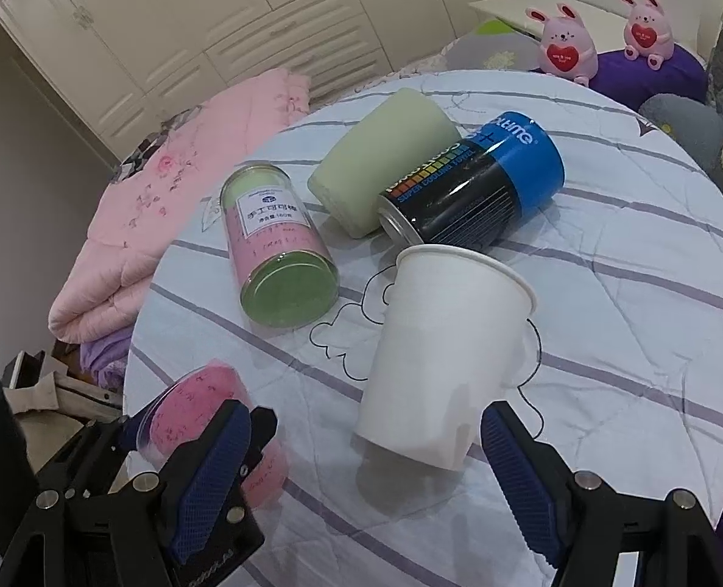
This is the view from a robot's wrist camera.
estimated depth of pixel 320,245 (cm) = 23.7
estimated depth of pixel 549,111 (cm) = 28.0
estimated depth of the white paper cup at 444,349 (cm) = 14.4
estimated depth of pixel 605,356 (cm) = 16.3
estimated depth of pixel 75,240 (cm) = 234.6
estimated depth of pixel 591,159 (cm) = 23.4
